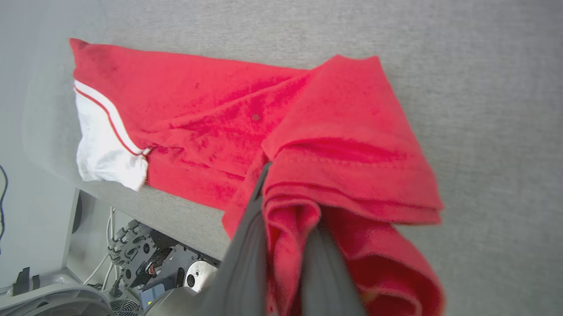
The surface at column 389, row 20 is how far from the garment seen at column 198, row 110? 0.170 m
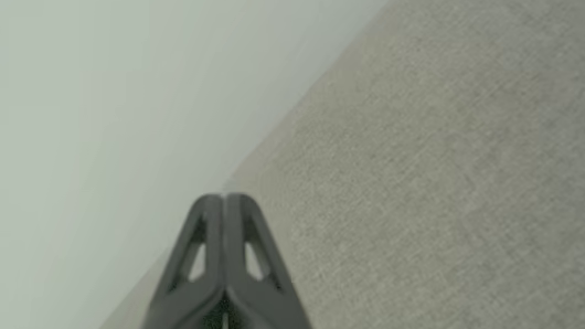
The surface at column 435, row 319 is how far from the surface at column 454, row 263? 0.024 m
